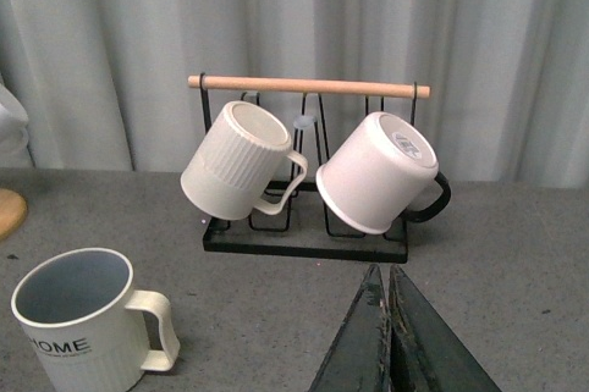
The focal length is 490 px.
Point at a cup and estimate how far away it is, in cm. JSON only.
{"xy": [77, 307], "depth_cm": 39.7}
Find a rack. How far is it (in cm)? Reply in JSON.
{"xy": [297, 233], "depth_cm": 56.6}
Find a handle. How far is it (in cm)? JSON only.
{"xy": [153, 302], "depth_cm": 35.8}
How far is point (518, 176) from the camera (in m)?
0.723
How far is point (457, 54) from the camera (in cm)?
64.3
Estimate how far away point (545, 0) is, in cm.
58.7
